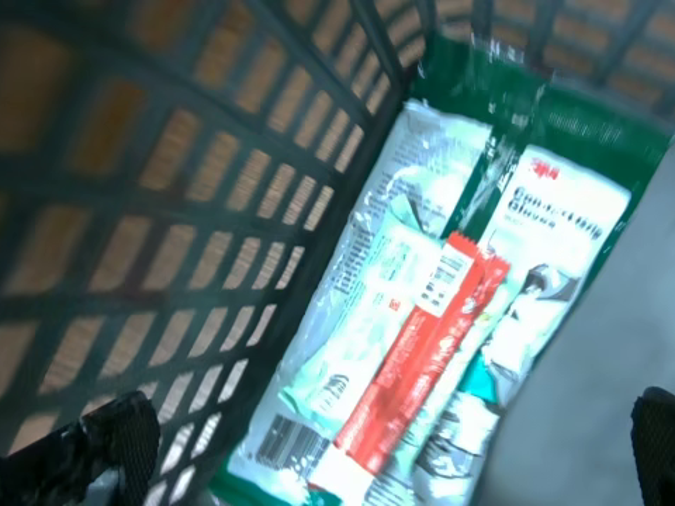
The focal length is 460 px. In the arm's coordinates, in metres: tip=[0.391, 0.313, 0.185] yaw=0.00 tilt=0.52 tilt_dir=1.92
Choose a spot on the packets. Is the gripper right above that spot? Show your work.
Packets: pixel (423, 323)
Spot straight below the gripper: (443, 333)
Gap right in the picture ≈ -0.009 m
Gap up in the picture ≈ 0.004 m
Picture right, in the arm's axes = (cos(yaw), sin(yaw)) = (cos(0.00), sin(0.00)) = (1.000, 0.000)
Picture up, in the arm's axes = (-sin(yaw), cos(yaw)) = (0.000, 1.000)
Move = gap right · picture right + gap up · picture up = -0.009 · (1.000, 0.000) + 0.004 · (0.000, 1.000) = (-0.009, 0.004) m
New position = tip + move = (0.391, 0.313) + (-0.009, 0.004) = (0.382, 0.317) m
Length of the move = √((-0.009)² + 0.004²) = 0.010 m
Lined up (within 0.02 m)? 0.010 < 0.02, so yes
